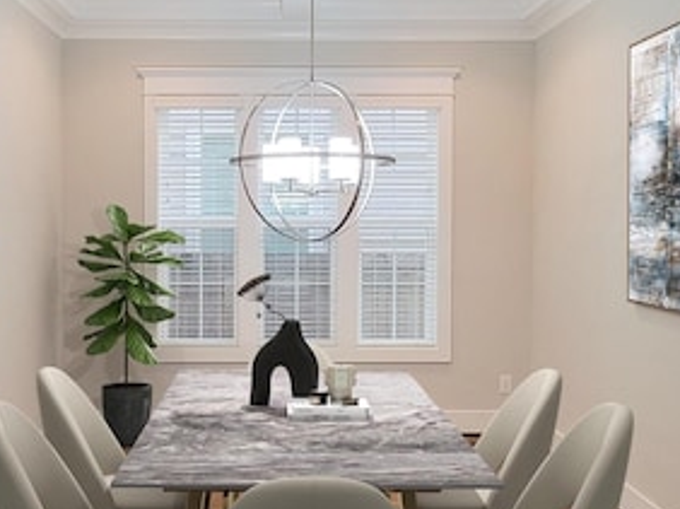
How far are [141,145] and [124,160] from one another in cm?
14

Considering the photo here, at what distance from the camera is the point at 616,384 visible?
4080 millimetres

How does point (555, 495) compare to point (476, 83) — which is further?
point (476, 83)

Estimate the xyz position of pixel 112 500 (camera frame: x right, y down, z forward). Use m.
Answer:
(-0.78, 0.83, 2.72)

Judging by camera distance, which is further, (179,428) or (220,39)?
(220,39)

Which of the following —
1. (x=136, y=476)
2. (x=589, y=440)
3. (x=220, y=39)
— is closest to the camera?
(x=136, y=476)

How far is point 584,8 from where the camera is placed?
14.4 ft

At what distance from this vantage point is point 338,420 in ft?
8.86

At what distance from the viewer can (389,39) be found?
16.8 ft

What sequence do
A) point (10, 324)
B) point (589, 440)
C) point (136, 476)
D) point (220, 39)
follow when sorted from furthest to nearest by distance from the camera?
point (220, 39) > point (10, 324) > point (589, 440) > point (136, 476)

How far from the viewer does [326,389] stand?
3170 mm

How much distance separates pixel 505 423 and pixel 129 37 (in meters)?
3.39

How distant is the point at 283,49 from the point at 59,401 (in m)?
3.07

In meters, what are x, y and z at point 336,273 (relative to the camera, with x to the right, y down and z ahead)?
(-0.04, 0.12, 5.27)

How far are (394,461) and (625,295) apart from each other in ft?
6.79

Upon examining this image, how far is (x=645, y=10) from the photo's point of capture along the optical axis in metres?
3.69

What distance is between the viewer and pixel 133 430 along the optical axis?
469 centimetres

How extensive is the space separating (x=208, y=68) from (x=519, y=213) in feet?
7.27

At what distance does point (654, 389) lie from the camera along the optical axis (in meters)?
3.66

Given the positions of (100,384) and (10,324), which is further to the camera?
(100,384)

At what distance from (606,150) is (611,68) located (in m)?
0.41

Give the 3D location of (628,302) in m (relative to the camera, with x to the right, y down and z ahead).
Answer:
(1.34, 0.22, 3.89)

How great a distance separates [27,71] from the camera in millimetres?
4239
